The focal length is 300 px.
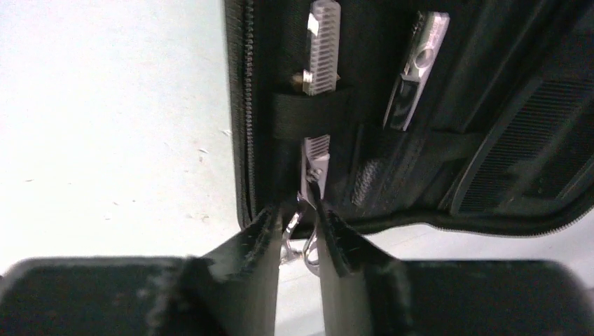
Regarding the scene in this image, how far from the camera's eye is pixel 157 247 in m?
0.163

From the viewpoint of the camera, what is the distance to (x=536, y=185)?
0.562 feet

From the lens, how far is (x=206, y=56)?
103 millimetres

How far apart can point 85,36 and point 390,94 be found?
10.7cm

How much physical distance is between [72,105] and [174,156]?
39mm

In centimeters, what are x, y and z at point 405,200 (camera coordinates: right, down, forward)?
(6.2, 1.8, 17.5)

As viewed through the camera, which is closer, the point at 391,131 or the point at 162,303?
the point at 162,303

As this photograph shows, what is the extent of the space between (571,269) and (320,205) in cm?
10.6

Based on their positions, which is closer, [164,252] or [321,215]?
[321,215]

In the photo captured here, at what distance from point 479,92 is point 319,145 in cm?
7.4

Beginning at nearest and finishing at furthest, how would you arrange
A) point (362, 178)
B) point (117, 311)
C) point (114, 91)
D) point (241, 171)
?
point (117, 311), point (114, 91), point (241, 171), point (362, 178)

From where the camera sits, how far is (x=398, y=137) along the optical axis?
0.136 meters

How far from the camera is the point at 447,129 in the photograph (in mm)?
142

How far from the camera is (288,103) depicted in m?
0.107

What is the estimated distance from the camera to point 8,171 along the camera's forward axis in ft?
0.367

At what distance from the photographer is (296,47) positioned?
0.098 metres

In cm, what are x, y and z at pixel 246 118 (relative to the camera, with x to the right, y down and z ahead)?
(-1.9, -1.9, 11.0)

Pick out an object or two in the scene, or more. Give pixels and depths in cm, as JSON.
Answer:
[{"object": "toothed scissors", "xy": [320, 52], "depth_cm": 9.9}, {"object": "strap", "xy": [308, 106], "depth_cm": 10.8}]
